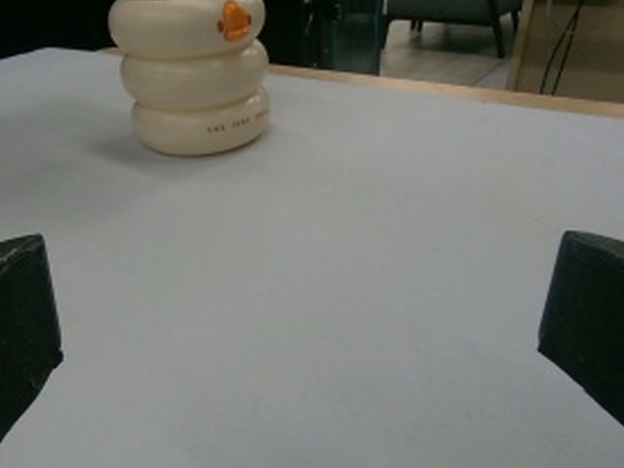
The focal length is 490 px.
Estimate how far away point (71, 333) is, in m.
0.206
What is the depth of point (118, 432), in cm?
16.4
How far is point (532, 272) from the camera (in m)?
0.215
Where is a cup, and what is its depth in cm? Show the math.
Pixel: (191, 75)
Edges: (120, 74), (265, 68)
Size in the image = sqrt((265 - 120)**2 + (74 - 68)**2) = 145 px
True size ~ 9.6 cm
Distance = focal length * true size / size in the image = 490 * 9.6 / 145 = 32.4 cm
